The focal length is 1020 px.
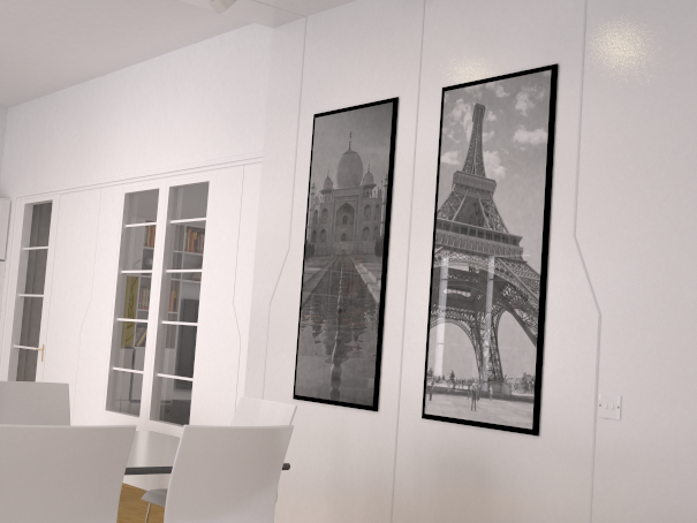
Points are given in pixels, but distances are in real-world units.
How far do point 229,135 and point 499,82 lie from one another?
2813 mm

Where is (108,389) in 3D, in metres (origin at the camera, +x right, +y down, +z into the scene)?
(-2.01, 1.08, 8.57)

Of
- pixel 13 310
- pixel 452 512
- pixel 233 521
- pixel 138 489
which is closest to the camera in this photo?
pixel 233 521

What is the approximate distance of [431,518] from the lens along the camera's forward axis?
208 inches

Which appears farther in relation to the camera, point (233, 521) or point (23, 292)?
point (23, 292)

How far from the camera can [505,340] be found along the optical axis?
4.99m

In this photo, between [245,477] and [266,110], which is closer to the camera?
[245,477]

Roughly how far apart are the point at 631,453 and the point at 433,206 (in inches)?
68.5

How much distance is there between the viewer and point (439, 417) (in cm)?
530

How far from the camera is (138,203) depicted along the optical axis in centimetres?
856

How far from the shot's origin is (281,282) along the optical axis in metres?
6.51

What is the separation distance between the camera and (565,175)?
15.9 ft

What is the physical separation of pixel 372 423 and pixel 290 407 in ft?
3.03

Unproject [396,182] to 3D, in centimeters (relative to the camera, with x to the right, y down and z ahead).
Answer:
(27, -44, 575)

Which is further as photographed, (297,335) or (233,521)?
(297,335)

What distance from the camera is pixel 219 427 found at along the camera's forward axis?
11.8 ft

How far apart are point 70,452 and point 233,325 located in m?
3.91

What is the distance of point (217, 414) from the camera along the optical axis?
723cm

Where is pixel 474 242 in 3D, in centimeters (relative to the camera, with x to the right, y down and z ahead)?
(64, -10, 522)

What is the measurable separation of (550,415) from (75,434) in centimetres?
235

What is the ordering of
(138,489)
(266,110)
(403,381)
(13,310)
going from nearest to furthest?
(403,381), (266,110), (138,489), (13,310)

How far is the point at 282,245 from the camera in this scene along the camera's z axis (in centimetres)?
654

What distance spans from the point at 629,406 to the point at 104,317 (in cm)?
543
